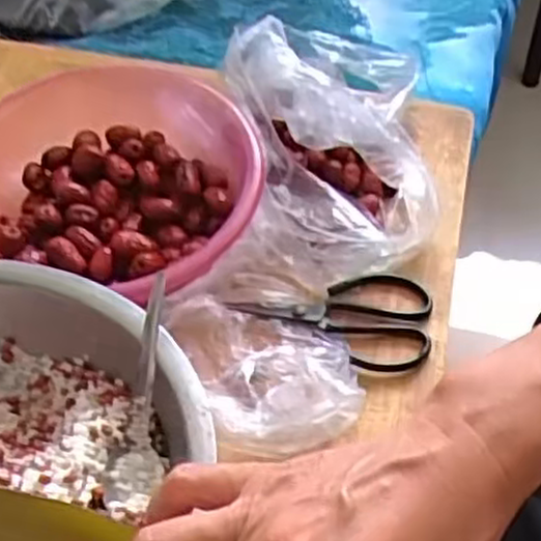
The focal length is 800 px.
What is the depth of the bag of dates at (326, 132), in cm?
64.4
